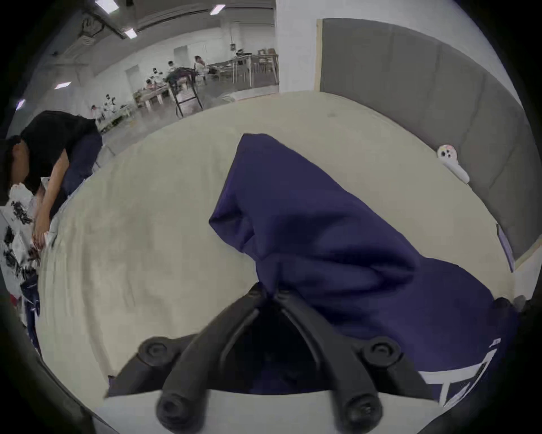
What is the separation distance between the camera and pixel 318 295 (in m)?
0.10

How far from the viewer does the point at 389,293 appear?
8.9 centimetres

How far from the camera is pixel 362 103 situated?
0.45m

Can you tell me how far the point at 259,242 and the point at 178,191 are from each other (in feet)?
0.53

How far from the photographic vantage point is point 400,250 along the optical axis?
0.11m

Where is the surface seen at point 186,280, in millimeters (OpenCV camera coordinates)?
(-88, 65, 143)

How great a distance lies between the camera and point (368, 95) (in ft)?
1.32

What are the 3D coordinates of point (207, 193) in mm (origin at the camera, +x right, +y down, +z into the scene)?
(-89, -34, 210)

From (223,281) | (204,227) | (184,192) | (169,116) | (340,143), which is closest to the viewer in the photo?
(223,281)

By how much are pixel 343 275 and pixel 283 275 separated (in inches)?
1.66

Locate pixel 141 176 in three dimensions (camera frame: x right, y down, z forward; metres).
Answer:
(-0.266, -0.085, 0.253)

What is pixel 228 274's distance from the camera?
14.7 cm

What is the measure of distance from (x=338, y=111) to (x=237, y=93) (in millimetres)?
2926

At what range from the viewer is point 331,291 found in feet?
0.33

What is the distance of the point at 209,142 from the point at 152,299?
0.969ft

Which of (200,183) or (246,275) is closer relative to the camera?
(246,275)

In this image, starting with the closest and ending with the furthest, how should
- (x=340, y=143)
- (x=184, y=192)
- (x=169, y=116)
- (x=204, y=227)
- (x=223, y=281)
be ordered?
(x=223, y=281)
(x=204, y=227)
(x=184, y=192)
(x=340, y=143)
(x=169, y=116)

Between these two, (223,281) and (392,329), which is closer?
(392,329)

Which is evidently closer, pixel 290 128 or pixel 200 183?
pixel 200 183

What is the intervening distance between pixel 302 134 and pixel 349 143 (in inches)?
3.86

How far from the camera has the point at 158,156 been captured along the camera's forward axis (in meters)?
0.29

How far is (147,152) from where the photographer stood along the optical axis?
31.6 cm

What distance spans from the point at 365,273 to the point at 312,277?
0.04 metres
